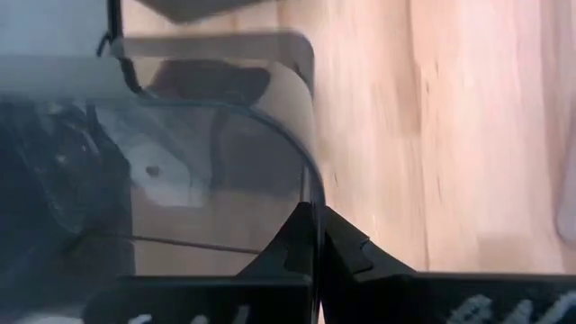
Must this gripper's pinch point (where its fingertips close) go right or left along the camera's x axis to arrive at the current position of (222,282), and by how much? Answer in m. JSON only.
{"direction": "left", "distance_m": 0.018}

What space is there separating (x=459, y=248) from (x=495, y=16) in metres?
0.23

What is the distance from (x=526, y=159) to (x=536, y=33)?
0.396 feet

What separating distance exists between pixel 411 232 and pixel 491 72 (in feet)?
0.58

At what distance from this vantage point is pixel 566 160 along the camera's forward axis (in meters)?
0.27

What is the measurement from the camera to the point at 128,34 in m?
0.35

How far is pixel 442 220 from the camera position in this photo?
287mm

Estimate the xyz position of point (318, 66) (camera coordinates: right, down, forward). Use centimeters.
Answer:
(3.5, -10.5, 31.2)

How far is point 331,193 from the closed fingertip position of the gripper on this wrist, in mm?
202

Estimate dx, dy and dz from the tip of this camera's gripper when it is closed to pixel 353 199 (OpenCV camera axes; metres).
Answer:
(0.060, 0.019, 0.194)

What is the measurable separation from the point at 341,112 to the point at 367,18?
0.335 ft

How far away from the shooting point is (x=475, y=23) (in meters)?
0.28

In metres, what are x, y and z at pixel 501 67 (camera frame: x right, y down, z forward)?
(0.211, -0.094, 0.280)

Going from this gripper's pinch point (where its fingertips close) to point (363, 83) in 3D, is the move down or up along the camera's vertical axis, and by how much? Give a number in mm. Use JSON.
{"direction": "up", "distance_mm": 103}

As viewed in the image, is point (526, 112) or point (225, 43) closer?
point (526, 112)

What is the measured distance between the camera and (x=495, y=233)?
10.96 inches

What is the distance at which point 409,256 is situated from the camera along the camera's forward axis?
292 millimetres

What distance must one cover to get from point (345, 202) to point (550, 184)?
191mm

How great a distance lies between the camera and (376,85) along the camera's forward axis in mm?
301

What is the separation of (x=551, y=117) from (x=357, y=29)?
0.666ft

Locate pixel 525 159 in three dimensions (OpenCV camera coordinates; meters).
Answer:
(0.229, -0.004, 0.275)

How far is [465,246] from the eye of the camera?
0.28 meters

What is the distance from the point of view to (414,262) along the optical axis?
0.29 meters

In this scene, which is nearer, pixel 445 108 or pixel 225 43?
pixel 445 108
